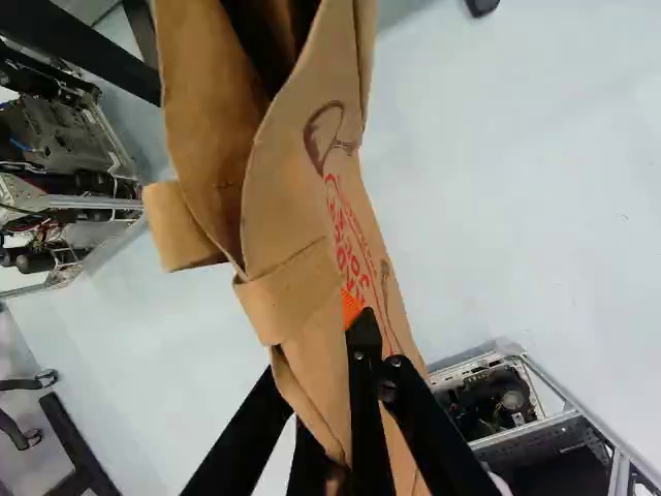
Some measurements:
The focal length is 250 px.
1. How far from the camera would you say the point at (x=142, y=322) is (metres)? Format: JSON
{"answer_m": 0.922}
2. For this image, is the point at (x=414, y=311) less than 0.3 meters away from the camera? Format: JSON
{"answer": false}
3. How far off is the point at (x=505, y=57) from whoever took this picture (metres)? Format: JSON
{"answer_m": 0.653}
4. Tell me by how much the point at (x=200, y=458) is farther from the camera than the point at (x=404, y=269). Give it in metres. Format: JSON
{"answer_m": 0.224}
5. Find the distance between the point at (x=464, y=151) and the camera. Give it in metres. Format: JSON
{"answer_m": 0.701}
